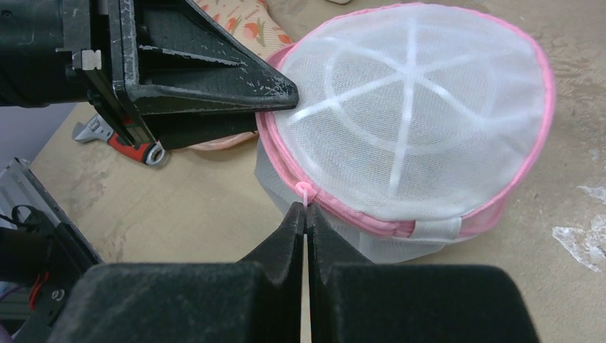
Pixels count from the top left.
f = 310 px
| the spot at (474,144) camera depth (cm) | 15.4 |
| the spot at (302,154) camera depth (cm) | 15.5 |
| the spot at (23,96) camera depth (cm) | 15.2 |
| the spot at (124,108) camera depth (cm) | 14.2 |
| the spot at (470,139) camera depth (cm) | 15.5 |
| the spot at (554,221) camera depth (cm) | 21.4 |
